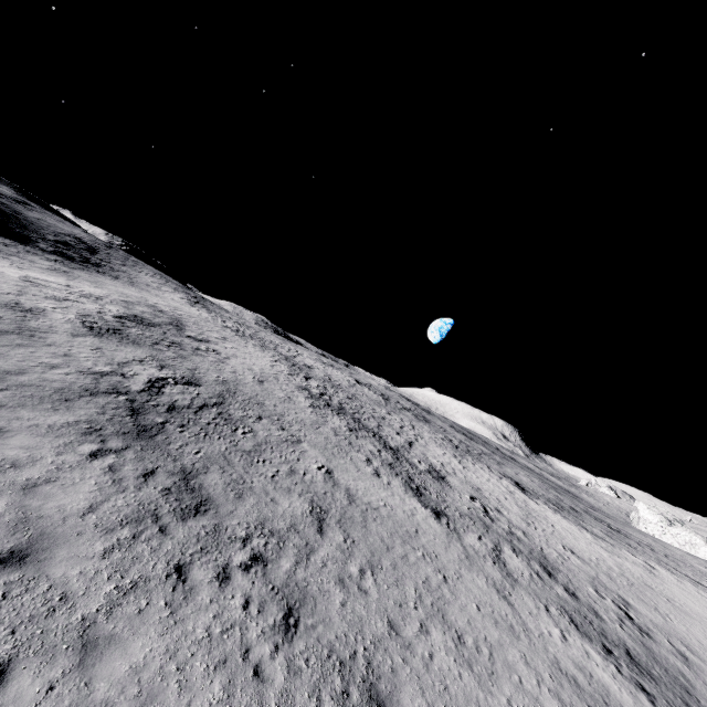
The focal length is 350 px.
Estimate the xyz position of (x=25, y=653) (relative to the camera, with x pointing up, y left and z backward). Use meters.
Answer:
(-4.79, 5.23, -5.64)

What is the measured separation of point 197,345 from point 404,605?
25.2 metres

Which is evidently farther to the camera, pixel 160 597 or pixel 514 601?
pixel 514 601

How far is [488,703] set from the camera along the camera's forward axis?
28.5 feet

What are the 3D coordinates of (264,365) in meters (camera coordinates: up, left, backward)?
(-1.15, 8.80, -35.00)

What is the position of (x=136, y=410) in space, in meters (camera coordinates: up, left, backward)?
(-2.28, 8.69, -14.16)

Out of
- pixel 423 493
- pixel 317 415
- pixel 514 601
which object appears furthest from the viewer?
pixel 317 415

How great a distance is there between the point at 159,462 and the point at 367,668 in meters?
8.47

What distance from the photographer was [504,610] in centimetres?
1264

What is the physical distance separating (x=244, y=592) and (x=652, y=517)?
72.9 meters

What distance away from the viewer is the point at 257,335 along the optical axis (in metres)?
61.8

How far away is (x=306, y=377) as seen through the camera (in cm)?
3997

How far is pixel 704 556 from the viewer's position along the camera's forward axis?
162 feet

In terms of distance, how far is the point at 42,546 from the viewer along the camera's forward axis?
24.1ft

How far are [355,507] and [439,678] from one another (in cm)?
673

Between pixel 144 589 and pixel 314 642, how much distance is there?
3.95 m

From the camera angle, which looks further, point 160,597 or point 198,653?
point 160,597

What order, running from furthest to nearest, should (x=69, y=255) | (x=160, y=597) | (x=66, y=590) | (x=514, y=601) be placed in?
1. (x=69, y=255)
2. (x=514, y=601)
3. (x=160, y=597)
4. (x=66, y=590)

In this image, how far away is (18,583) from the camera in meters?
6.50

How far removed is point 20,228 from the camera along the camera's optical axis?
147ft

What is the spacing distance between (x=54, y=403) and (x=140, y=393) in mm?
3729

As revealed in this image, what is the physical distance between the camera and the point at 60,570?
23.2 feet

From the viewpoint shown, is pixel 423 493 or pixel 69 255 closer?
pixel 423 493
